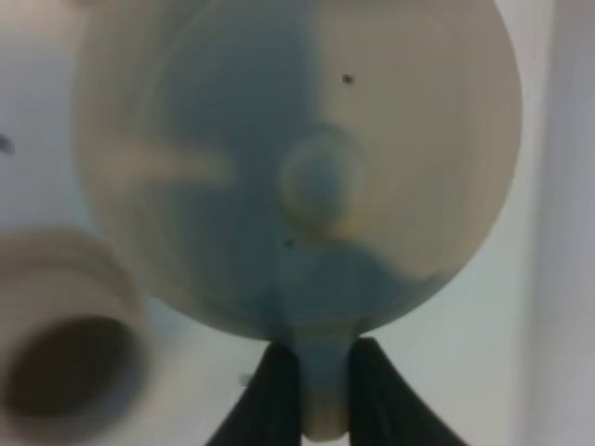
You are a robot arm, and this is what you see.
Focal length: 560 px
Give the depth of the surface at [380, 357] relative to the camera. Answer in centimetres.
Roughly 10.6 cm.

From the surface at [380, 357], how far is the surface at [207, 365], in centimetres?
Just about 16.3 cm.

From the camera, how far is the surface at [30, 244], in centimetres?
It's 20.7 cm away.

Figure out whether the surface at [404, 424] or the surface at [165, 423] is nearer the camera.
It looks like the surface at [404, 424] is nearer.

